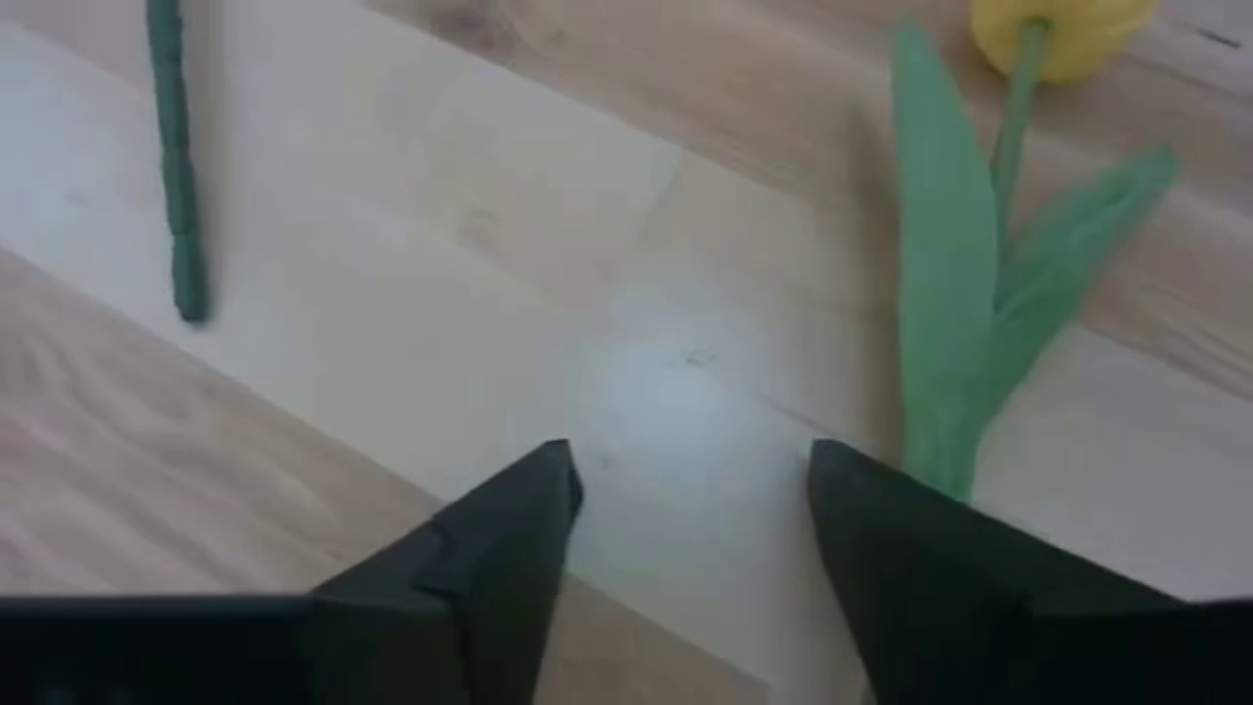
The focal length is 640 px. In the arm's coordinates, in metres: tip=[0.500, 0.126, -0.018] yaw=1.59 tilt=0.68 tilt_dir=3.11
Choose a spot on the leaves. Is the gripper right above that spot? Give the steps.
Leaves: pixel (950, 335)
Going straight down, the gripper lands at: (690, 463)
Gap right in the image ≈ 0.038 m
Gap up in the image ≈ 0.017 m
Image right, in the arm's axes = (cos(yaw), sin(yaw)) = (cos(1.59), sin(1.59)) = (-0.019, 1.000)
Image up, in the arm's axes = (-sin(yaw), cos(yaw)) = (-1.000, -0.019)
Move = gap right * image right + gap up * image up = 0.038 * (-0.019, 1.000) + 0.017 * (-1.000, -0.019) = (-0.018, 0.038) m
Goal = tip + move = (0.500, 0.126) + (-0.018, 0.038) = (0.482, 0.164) m
Distance to move = sqrt((-0.018)^2 + 0.038^2) = 0.042 m
Lined up (within 0.02 m)? 0.042 >= 0.02, so no
